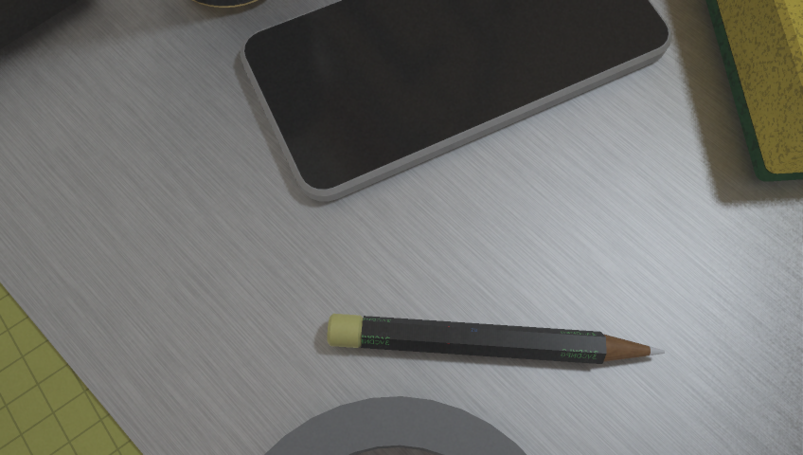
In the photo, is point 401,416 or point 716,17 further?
point 716,17

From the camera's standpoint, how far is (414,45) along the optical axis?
25.1cm

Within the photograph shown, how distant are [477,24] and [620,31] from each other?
5.6cm

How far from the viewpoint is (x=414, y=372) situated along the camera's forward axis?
8.52 inches

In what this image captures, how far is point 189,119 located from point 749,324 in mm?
214

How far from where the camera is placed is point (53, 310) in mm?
222

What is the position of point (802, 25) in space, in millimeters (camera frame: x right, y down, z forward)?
(134, -68, 218)

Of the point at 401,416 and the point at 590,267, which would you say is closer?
the point at 401,416

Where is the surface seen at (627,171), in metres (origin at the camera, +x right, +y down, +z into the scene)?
(0.084, -0.021, 0.243)

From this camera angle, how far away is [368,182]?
235mm

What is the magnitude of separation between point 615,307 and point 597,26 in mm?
110

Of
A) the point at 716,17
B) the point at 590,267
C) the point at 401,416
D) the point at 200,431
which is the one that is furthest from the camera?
the point at 716,17

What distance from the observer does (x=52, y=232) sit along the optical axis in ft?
0.761

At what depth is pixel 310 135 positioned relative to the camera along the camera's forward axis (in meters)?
0.237

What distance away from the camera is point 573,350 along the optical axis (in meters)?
0.209

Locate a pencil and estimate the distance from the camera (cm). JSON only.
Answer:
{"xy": [481, 339], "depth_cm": 21.0}

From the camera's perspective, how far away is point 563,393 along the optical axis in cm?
21.5

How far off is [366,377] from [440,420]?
0.036m
